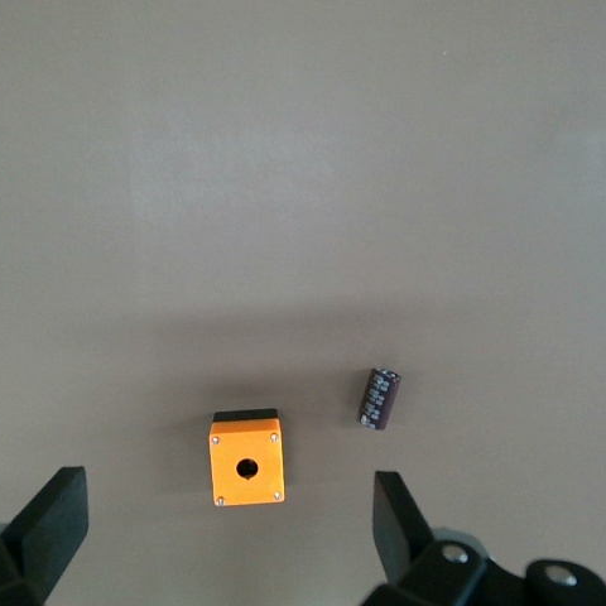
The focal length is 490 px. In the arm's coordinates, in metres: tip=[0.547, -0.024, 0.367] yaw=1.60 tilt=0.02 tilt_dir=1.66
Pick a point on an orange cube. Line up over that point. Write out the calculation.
Orange cube: pixel (245, 462)
Spot straight below the gripper: (246, 321)
Gap right in the image ≈ -0.003 m
Gap up in the image ≈ -0.146 m
Image right, in the arm's axes = (cos(yaw), sin(yaw)) = (cos(1.60), sin(1.60)) = (-0.029, 1.000)
Image up, in the arm's axes = (-sin(yaw), cos(yaw)) = (-1.000, -0.029)
Move = gap right × image right + gap up × image up = -0.003 × (-0.029, 1.000) + (-0.146) × (-1.000, -0.029) = (0.146, 0.001) m
Goal = tip + move = (0.547, -0.024) + (0.146, 0.001) = (0.693, -0.023) m
Length of the move = √(0.146² + 0.001²) = 0.146 m
Lined up to begin with (within 0.02 m)? 0.146 ≥ 0.02, so no
